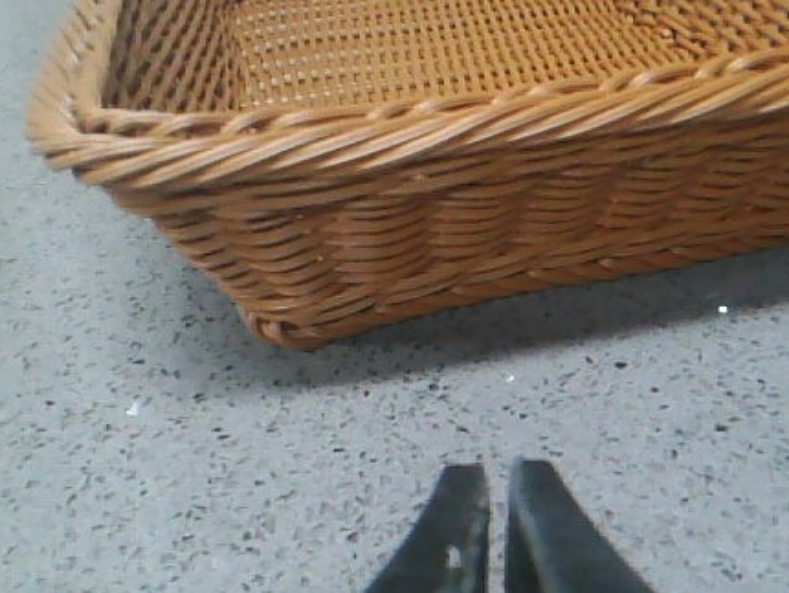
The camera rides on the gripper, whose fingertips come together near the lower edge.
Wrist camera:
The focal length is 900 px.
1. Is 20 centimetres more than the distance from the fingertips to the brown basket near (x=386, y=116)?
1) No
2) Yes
2)
